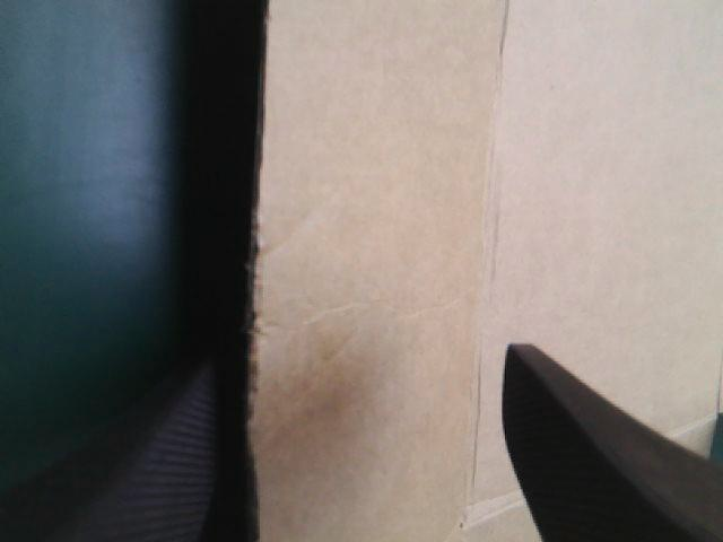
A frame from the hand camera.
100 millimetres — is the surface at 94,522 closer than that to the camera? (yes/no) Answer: Yes.
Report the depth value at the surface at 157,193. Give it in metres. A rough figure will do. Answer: In camera coordinates, the surface at 157,193 has a depth of 0.13 metres.
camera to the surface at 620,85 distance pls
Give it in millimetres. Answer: The depth of the surface at 620,85 is 208 millimetres.
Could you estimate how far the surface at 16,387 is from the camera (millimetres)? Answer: The surface at 16,387 has a depth from the camera of 118 millimetres.
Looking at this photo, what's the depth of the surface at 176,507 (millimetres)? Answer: Seen from the camera, the surface at 176,507 lies at a depth of 93 millimetres.
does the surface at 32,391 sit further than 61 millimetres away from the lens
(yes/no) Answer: Yes.
